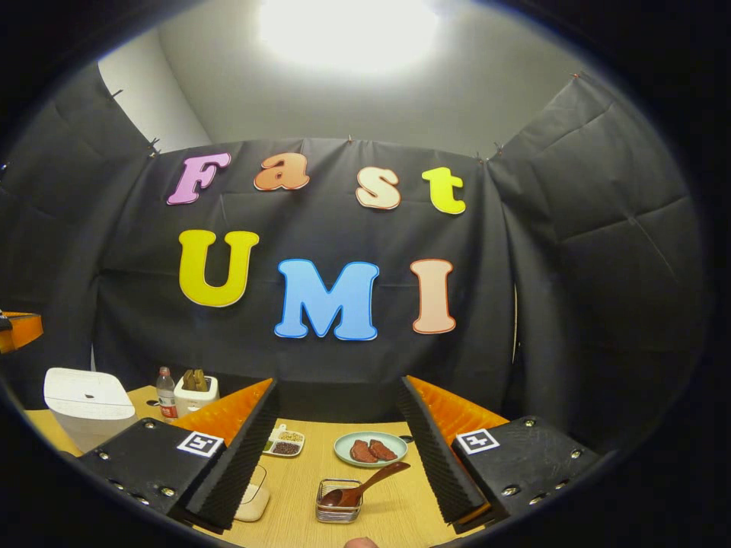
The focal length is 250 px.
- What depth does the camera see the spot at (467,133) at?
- Relative to the camera, the spot at (467,133) sits at a depth of 2.186 metres.
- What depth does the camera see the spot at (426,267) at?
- Relative to the camera, the spot at (426,267) sits at a depth of 0.941 metres.
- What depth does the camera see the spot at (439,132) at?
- Relative to the camera, the spot at (439,132) sits at a depth of 2.282 metres.
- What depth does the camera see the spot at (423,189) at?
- Relative to the camera, the spot at (423,189) sits at a depth of 1.072 metres.
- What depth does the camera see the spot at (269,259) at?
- Relative to the camera, the spot at (269,259) sits at a depth of 0.861 metres.
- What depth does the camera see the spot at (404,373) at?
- Relative to the camera, the spot at (404,373) sits at a depth of 0.813 metres.
